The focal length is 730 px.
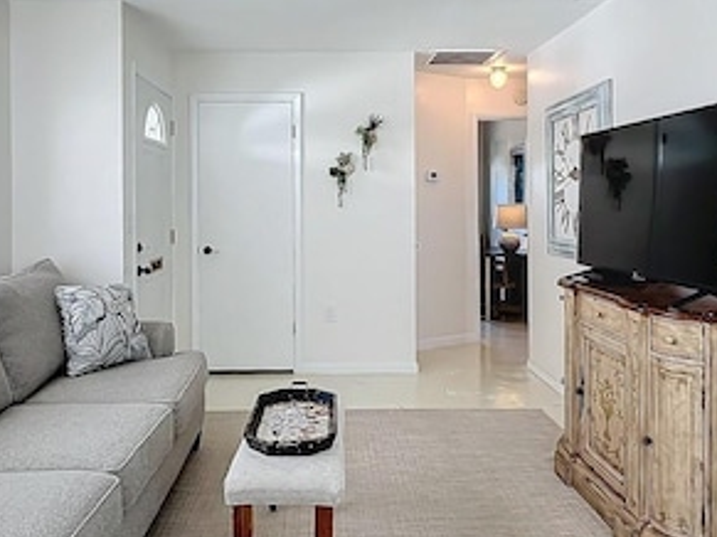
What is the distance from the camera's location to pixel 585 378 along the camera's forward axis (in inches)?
129

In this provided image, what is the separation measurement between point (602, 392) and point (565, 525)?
1.77 ft

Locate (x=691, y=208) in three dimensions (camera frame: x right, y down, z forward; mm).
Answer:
(1165, -223, 2587)

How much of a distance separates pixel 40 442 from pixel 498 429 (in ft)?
8.37

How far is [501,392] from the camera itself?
501 cm

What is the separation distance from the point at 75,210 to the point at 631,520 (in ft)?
10.1

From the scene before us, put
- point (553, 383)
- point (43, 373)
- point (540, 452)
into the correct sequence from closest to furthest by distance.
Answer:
point (43, 373) < point (540, 452) < point (553, 383)

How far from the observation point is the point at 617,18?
12.6ft

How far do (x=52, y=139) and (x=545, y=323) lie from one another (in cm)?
344

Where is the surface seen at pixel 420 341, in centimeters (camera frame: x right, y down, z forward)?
(53, 60, 645)

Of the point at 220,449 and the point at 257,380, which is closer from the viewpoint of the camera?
the point at 220,449

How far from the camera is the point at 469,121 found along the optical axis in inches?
262

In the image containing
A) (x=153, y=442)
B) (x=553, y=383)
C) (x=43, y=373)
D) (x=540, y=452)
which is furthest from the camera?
(x=553, y=383)

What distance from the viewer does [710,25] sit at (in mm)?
2909

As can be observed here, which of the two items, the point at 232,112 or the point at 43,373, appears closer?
the point at 43,373

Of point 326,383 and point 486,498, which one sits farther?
point 326,383

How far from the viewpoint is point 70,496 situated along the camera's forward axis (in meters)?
1.95

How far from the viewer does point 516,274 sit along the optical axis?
8.13 m

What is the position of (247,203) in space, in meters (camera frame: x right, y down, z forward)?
(-0.83, -0.50, 5.37)

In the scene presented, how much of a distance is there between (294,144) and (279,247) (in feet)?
2.54

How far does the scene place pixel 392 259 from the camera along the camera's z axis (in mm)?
5429

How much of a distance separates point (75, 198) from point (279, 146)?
68.7 inches

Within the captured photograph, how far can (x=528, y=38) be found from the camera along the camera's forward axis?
4897 millimetres
